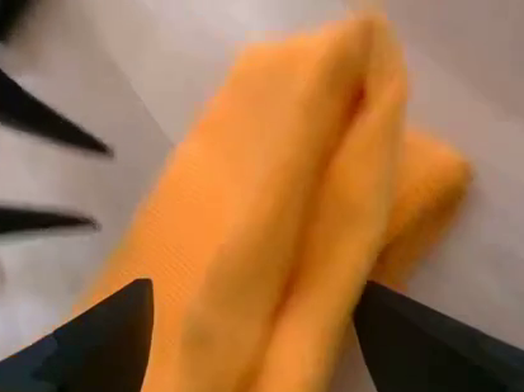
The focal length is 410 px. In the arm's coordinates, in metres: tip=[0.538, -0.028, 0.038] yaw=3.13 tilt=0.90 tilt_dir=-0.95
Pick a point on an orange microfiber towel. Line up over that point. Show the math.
Orange microfiber towel: at (298, 204)
Where the gripper would land: (289, 305)
Offset right in the image ≈ 0.007 m
Offset up in the image ≈ 0.028 m
Image right, in the arm's axes = (cos(yaw), sin(yaw)) = (cos(3.13), sin(3.13)) = (-1.000, 0.012)
Image up, in the arm's axes = (-sin(yaw), cos(yaw)) = (-0.012, -1.000)
Move = offset right · image right + offset up · image up = 0.007 · (-1.000, 0.012) + 0.028 · (-0.012, -1.000) = (-0.007, -0.028) m
Target = tip + move = (0.538, -0.028) + (-0.007, -0.028) = (0.531, -0.056) m
Length of the move = √((-0.007)² + (-0.028)²) = 0.029 m
Lined up to begin with (within 0.02 m)? 0.029 ≥ 0.02, so no
